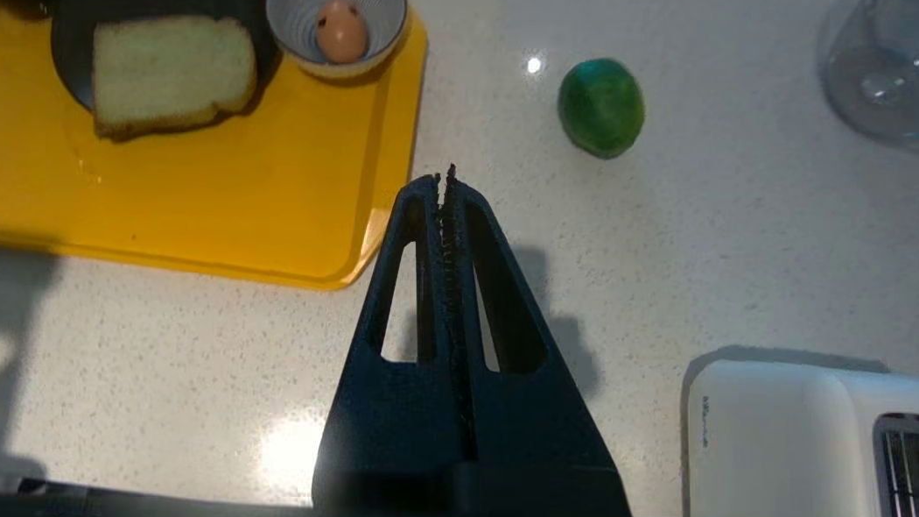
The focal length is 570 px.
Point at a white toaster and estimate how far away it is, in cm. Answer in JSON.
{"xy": [810, 443], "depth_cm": 30.4}
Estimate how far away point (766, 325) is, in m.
0.460
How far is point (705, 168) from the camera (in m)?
0.493
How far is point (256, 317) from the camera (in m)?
0.452
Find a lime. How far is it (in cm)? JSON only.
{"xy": [600, 107], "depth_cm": 44.3}
